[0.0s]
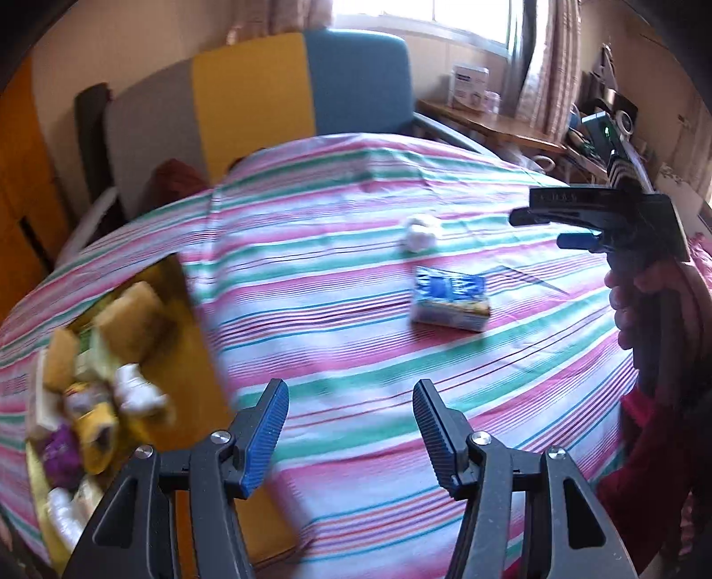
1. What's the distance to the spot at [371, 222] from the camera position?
343 millimeters
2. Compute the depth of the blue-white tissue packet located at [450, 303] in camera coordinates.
228 millimeters
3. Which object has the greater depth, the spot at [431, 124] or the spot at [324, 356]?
the spot at [431, 124]
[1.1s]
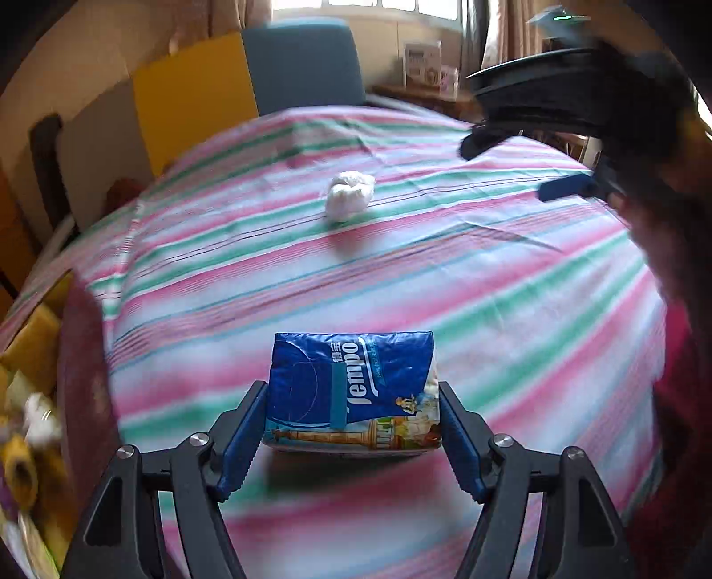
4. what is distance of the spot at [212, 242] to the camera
227 millimeters
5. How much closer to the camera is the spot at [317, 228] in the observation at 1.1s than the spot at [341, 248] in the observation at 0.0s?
79 millimeters
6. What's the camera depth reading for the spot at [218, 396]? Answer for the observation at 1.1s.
135 millimeters
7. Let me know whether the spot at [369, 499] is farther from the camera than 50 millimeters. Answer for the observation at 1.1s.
yes
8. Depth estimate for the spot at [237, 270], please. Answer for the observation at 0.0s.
284 millimeters
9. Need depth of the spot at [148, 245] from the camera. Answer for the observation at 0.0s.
332 millimeters
